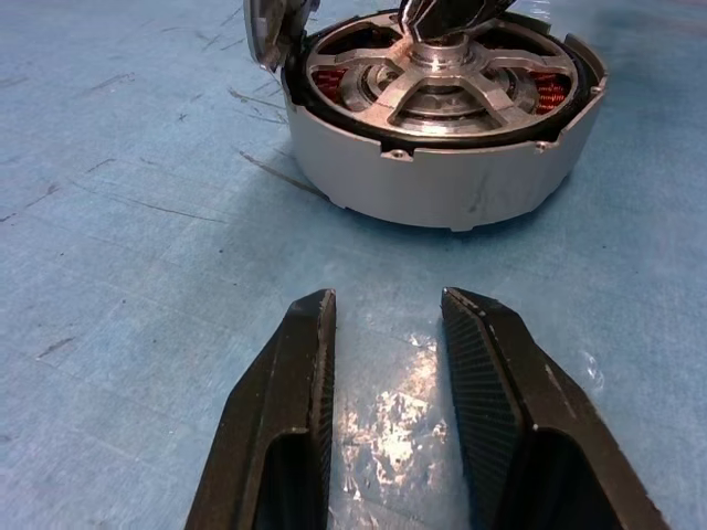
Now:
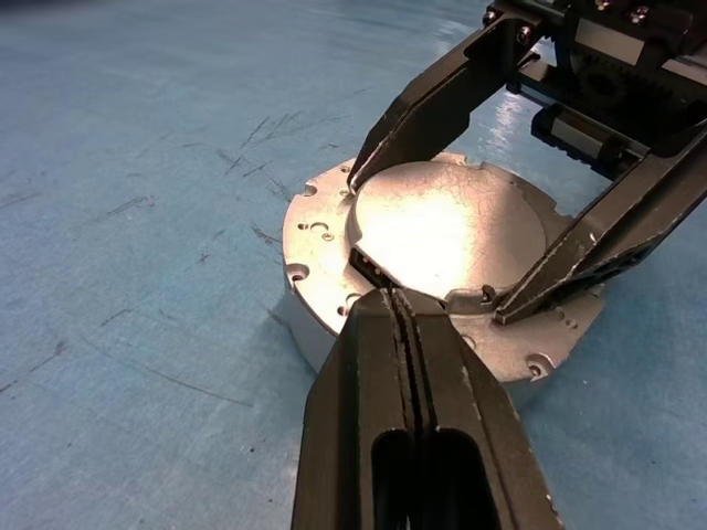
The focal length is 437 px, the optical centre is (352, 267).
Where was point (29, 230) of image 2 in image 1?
[19, 106]
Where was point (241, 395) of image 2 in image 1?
[213, 214]
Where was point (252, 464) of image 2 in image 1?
[220, 260]
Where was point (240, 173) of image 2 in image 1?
[218, 49]
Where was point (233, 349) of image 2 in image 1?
[207, 182]
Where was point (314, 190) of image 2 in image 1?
moved
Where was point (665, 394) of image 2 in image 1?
[626, 199]
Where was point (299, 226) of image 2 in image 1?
moved
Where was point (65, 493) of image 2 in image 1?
[60, 285]
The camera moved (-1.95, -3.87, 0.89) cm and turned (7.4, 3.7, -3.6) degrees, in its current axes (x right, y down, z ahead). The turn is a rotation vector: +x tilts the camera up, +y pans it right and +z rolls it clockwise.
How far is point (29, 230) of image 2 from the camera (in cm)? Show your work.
Same point in image 1: (19, 106)
Lens distortion: small
Without the rotation = (19, 106) rotated by (-7.4, -3.7, 3.6) degrees = (-3, 140)
Parallax in y = 140 - 230 = -90 px
Pixels from centre = 140 - 267 = -127 px
Depth = (focal length * move down - pixels from centre * move ahead) / parallax = (437 * (-3.87) - (-127) * 0.89) / (-90) = (-1691.19 - (-113.03)) / (-90) = -1578.16 / (-90) = 17.5 cm
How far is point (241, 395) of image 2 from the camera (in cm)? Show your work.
Same point in image 1: (213, 214)
Lens distortion: small
Without the rotation = (213, 214) rotated by (-7.4, -3.7, 3.6) degrees = (184, 261)
Parallax in y = 261 - 395 = -134 px
Pixels from centre = 261 - 267 = -6 px
Depth = (focal length * move down - pixels from centre * move ahead) / parallax = (437 * (-3.87) - (-6) * 0.89) / (-134) = (-1691.19 - (-5.34)) / (-134) = -1685.85 / (-134) = 12.6 cm
